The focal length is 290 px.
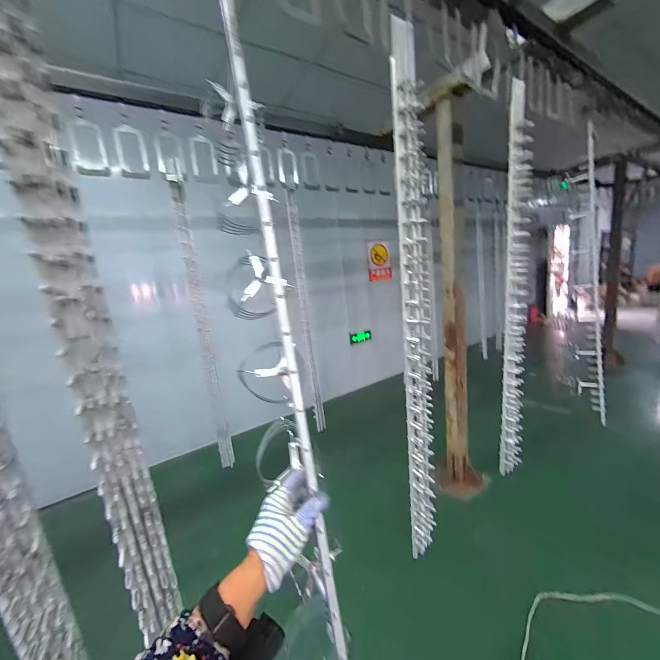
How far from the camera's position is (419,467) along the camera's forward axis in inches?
37.65

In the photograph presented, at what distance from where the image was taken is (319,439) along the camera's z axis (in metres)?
2.545

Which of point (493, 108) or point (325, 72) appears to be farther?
point (493, 108)

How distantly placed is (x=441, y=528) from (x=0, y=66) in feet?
9.538

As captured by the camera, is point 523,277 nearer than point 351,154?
Yes

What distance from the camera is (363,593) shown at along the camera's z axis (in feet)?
7.114

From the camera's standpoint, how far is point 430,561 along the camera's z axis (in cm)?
217.0

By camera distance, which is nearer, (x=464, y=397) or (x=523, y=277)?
(x=523, y=277)

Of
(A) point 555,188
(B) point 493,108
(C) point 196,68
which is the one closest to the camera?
(C) point 196,68

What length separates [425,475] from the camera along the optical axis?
0.966m

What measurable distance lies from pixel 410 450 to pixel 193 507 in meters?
1.568

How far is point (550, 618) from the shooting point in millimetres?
1453

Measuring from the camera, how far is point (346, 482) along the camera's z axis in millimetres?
2474

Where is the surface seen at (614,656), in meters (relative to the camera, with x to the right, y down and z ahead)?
(1.227, 1.407, 1.260)

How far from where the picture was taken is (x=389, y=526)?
2.330m

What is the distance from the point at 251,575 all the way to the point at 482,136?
9.384 feet

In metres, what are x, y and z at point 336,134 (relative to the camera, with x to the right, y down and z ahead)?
(0.038, -1.170, 1.750)

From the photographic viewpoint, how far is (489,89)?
0.996 metres

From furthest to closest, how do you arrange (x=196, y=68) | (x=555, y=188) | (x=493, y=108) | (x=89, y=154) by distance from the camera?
(x=493, y=108)
(x=555, y=188)
(x=196, y=68)
(x=89, y=154)

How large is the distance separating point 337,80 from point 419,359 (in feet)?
6.107

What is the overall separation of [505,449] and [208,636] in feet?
4.598

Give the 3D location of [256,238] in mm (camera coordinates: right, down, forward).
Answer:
(-420, -524, 1668)

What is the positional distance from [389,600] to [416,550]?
1.647 meters
